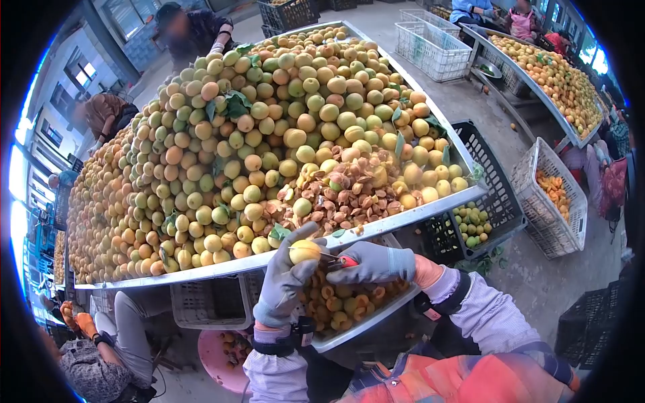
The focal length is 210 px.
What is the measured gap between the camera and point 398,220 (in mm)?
361

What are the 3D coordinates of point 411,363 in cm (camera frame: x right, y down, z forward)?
(17.3, 32.8, 29.6)

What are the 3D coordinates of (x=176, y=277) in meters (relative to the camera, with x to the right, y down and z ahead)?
(-0.368, 0.185, 0.382)

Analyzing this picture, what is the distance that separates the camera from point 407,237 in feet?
2.587

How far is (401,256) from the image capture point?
0.280 metres

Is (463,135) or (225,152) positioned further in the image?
(463,135)

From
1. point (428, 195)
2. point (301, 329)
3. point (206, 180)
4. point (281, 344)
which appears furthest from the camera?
point (206, 180)

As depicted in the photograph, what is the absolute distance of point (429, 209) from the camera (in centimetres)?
35.9

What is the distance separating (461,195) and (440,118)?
0.709 ft

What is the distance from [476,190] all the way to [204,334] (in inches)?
41.42

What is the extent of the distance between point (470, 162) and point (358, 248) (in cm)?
33.1

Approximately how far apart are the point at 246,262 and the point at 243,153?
0.242 m

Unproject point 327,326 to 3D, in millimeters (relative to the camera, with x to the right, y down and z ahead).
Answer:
(2, 375, 540)

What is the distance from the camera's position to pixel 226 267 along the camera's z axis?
0.377 metres

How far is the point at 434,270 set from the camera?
10.30 inches

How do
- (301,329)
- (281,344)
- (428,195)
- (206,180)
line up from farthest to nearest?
(206,180) > (428,195) > (301,329) > (281,344)

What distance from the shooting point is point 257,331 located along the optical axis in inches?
10.00

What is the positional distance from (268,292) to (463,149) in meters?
0.493

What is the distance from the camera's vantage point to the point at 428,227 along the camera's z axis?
0.755 meters

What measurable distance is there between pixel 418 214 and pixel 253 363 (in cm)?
38.7

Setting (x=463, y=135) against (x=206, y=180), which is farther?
(x=463, y=135)

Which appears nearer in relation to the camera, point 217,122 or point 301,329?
point 301,329

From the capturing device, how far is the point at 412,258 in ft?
0.896
